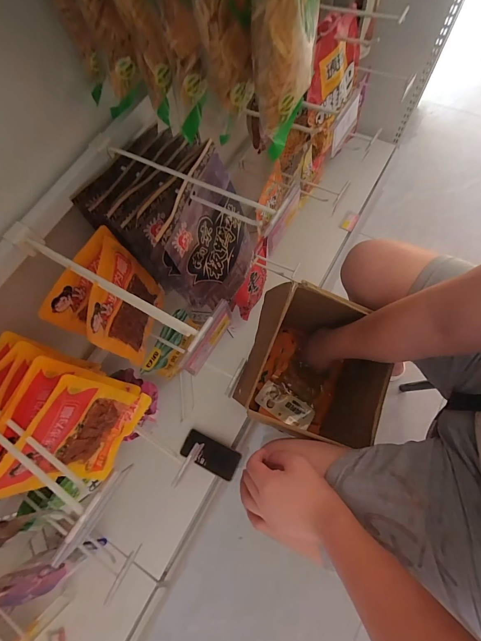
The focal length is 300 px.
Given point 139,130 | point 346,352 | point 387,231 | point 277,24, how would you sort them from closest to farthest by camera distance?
point 277,24
point 139,130
point 346,352
point 387,231

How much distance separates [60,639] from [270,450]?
81.6 centimetres

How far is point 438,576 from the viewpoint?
1.145 feet

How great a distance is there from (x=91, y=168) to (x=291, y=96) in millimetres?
300

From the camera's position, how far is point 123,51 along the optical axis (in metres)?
0.351

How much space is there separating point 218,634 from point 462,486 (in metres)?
0.895

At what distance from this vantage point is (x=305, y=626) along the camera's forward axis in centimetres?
85.0

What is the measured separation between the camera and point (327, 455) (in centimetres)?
46.1

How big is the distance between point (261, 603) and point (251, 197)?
1.238m

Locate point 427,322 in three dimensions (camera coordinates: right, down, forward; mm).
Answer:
(262, 3, 417)

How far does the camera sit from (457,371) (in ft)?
1.584

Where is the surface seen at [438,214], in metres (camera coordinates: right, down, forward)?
(0.856, -0.457, 1.279)

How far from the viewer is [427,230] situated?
125.6 centimetres

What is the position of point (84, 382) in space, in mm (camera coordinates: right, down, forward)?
(-191, 77, 374)

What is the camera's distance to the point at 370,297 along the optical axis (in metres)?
0.576

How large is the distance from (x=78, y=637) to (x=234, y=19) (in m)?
1.232

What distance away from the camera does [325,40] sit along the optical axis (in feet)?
1.710

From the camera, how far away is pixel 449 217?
49.97 inches

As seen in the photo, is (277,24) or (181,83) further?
(181,83)

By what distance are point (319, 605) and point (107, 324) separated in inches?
39.14

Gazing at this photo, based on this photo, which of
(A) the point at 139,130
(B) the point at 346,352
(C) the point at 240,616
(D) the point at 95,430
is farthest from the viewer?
(C) the point at 240,616

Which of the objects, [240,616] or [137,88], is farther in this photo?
[240,616]
